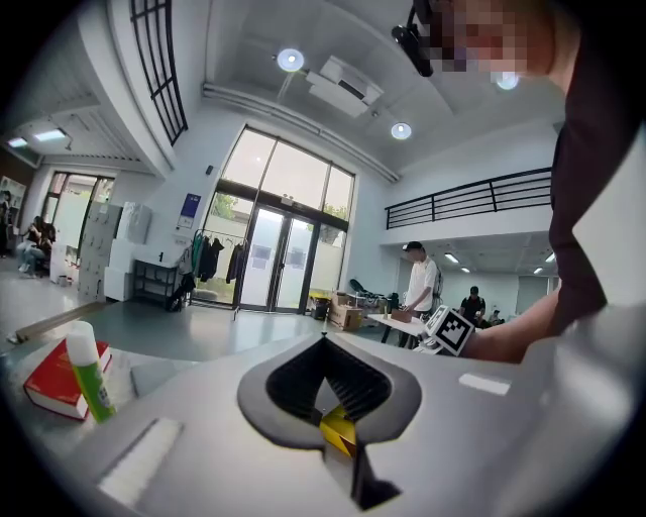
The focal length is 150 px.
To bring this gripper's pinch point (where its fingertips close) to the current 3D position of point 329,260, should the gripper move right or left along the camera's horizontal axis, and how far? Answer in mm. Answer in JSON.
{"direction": "right", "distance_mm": 178}

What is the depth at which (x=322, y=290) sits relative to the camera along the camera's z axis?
391.4cm

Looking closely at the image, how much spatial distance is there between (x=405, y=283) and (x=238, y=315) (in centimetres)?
518.9

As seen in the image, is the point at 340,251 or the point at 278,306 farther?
the point at 340,251

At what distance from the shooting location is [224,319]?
90.32 inches

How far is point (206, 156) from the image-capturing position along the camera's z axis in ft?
7.579

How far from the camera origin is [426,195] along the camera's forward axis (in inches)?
135.85

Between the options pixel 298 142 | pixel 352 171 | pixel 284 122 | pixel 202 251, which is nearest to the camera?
pixel 202 251

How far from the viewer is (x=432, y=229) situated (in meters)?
3.160

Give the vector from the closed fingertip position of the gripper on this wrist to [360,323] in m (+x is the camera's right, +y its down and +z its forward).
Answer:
(0.865, 1.449, 3.152)

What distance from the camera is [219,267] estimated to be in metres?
2.799

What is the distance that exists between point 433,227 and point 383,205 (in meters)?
1.905

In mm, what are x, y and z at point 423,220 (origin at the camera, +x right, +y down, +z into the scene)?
(2633, -975, 3502)

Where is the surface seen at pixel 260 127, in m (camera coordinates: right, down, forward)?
(-1.545, -3.272, 2.979)

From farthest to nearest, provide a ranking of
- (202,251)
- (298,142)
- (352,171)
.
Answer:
(352,171), (298,142), (202,251)

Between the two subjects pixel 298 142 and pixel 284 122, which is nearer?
pixel 284 122

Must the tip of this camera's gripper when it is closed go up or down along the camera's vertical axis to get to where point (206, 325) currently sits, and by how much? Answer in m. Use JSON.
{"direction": "down", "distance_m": 0.979}

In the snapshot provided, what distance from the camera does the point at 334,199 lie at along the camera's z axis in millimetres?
4136

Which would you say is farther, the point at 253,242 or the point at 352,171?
the point at 352,171

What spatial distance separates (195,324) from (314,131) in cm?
473.7

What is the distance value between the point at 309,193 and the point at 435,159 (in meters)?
3.712

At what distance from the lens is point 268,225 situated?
10.693 ft

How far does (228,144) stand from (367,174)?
395.6 cm

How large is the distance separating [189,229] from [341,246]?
11.734ft

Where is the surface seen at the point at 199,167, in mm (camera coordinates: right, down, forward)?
(-2439, -1802, 2261)

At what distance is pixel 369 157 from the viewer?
3858 mm

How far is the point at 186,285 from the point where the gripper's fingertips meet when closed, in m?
3.134
